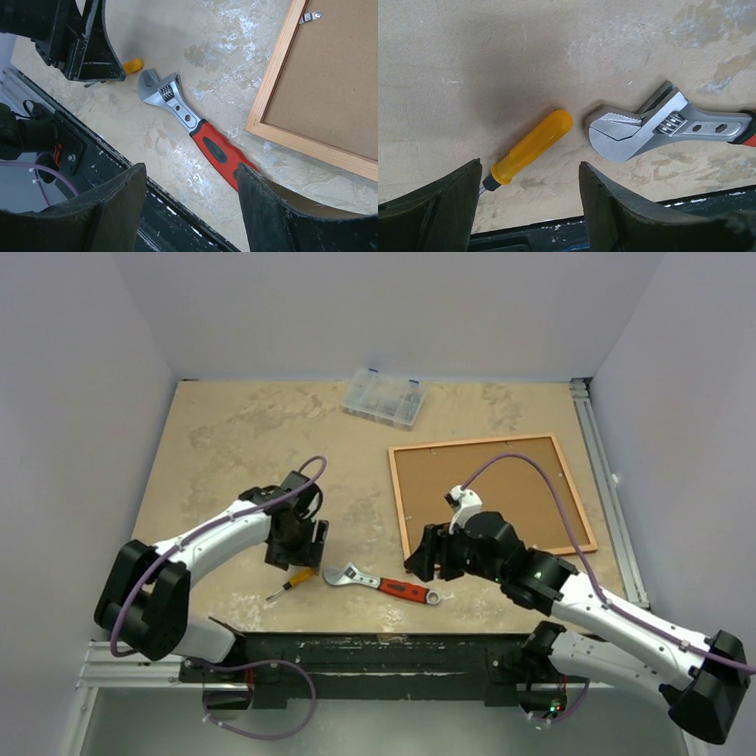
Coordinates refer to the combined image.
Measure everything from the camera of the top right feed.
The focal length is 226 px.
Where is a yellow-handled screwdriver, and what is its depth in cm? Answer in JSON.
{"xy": [532, 146], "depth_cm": 15.7}
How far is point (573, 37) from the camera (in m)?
0.127
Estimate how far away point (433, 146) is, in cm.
16.5
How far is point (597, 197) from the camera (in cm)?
10.0
